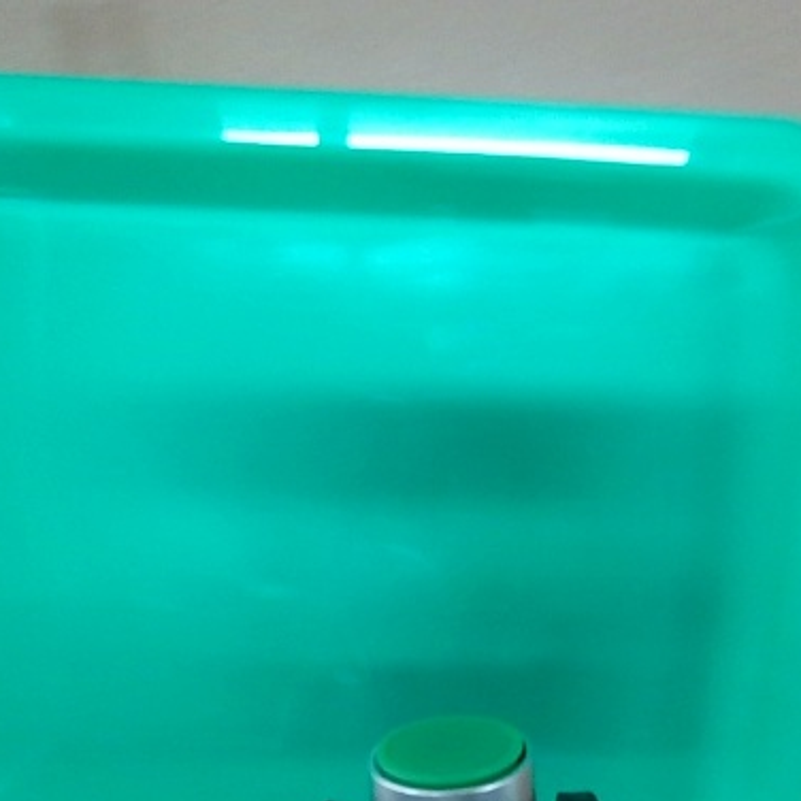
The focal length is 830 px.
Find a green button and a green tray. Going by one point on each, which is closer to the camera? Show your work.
Green button: pixel (442, 750), depth ≈ 12.9 cm
Green tray: pixel (271, 427), depth ≈ 23.6 cm
Depths: 12.9 < 23.6
Closer to the camera: green button
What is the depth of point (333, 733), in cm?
26.0
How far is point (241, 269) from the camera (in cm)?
22.5
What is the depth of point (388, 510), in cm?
24.3
